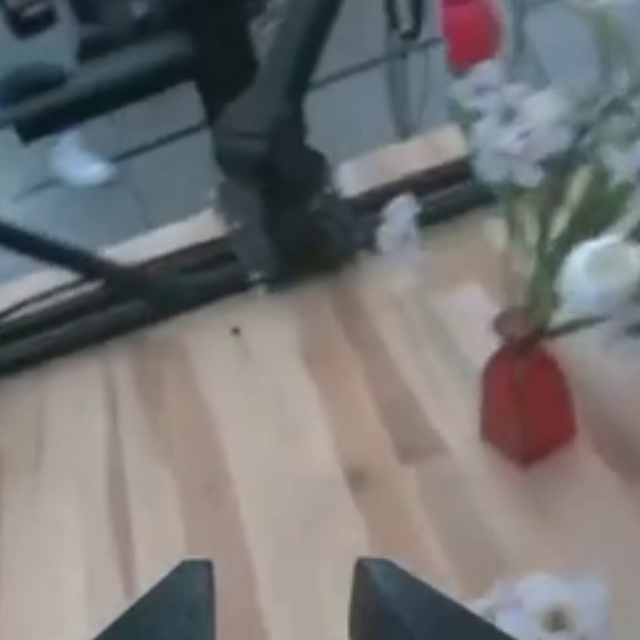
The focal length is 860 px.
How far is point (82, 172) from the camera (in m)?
3.04
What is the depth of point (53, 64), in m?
1.25
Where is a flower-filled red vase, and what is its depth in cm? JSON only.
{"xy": [525, 385], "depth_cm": 59.5}
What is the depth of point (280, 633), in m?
0.59
